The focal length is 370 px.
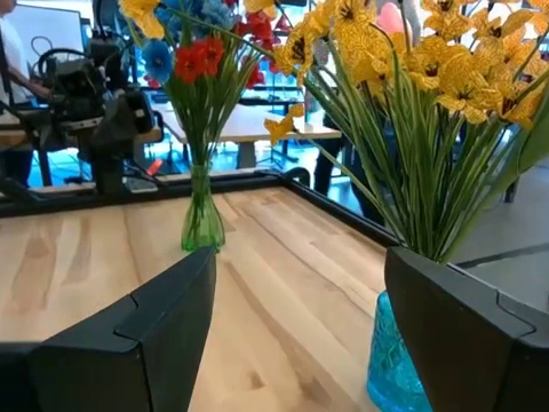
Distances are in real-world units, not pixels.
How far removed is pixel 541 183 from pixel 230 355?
4816 mm

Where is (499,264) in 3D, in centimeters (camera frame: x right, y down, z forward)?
(142.9, 37.4, 234.5)

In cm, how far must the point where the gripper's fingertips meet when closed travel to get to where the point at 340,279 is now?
38.0

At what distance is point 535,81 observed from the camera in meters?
0.178

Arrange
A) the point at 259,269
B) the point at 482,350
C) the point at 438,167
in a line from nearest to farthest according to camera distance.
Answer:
1. the point at 482,350
2. the point at 438,167
3. the point at 259,269

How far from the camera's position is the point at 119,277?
46.8 centimetres

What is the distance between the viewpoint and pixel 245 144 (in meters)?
1.768

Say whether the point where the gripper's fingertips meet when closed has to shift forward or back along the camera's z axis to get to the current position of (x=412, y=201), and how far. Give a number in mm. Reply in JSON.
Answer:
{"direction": "forward", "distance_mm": 126}

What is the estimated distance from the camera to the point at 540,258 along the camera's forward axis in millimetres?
2434

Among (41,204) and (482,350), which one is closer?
(482,350)

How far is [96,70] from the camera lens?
0.538m

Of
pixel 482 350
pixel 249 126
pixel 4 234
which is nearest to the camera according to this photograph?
pixel 482 350

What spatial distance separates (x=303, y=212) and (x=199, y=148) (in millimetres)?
286

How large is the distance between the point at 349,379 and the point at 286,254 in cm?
23.8

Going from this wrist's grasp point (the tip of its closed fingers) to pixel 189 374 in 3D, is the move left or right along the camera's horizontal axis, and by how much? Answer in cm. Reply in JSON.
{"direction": "left", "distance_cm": 2.9}

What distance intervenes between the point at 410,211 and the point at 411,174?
0.026 metres

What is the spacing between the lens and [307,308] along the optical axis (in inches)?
16.28

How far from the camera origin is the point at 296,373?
323mm

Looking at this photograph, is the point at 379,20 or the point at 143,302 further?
the point at 379,20

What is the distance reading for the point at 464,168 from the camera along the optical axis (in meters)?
0.218

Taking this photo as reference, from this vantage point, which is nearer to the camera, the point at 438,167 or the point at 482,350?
the point at 482,350

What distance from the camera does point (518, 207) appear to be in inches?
131.01

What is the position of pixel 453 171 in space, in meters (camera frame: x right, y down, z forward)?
(0.107, -0.021, 0.221)

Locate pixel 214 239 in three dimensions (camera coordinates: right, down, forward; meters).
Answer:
(-0.086, 0.048, 0.534)

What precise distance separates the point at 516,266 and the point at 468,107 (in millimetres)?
2617

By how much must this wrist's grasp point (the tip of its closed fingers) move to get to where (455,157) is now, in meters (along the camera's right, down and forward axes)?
(0.096, -0.046, 0.108)

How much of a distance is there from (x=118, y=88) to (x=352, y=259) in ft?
1.518
